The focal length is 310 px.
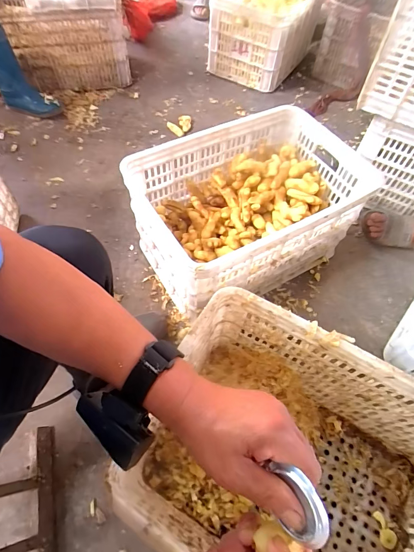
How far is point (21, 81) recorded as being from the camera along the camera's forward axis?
114.8cm

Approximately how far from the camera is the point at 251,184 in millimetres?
860

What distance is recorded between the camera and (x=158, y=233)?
706 millimetres

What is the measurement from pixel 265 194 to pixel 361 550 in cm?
78.3

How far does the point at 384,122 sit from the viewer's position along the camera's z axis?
0.836 m

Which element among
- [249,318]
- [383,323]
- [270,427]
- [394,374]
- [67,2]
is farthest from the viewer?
[67,2]

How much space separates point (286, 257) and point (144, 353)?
0.526 meters

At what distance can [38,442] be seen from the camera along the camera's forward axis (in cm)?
64.9

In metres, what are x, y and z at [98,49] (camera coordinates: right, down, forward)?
(-0.436, -0.906, 1.258)

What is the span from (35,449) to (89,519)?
0.568ft

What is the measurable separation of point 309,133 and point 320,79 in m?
0.867

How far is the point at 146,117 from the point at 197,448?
1312mm

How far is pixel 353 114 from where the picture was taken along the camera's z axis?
4.341 ft

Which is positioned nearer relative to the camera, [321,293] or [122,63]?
[321,293]

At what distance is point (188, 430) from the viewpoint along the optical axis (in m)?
0.255

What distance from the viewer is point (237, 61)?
1371 mm

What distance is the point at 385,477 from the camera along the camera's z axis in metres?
0.641

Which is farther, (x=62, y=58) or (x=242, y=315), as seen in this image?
(x=62, y=58)

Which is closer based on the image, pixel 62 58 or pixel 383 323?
pixel 383 323

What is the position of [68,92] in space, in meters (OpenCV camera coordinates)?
(-0.587, -0.775, 1.330)

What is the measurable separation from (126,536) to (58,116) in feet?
4.440

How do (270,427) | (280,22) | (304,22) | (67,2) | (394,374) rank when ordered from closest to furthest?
1. (270,427)
2. (394,374)
3. (67,2)
4. (280,22)
5. (304,22)

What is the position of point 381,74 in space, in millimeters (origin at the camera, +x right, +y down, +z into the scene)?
(415, -480, 748)
